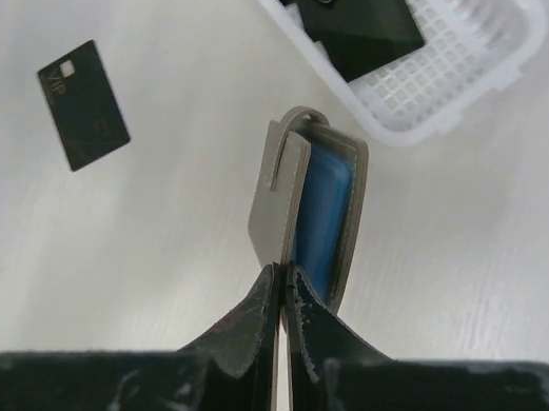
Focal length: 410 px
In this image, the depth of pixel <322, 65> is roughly 22.6cm.
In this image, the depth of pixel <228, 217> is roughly 27.6cm.
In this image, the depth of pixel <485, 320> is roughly 23.0cm.
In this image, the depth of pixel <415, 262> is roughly 24.3cm.
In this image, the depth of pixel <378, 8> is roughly 24.9cm.
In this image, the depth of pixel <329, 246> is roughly 14.1cm.
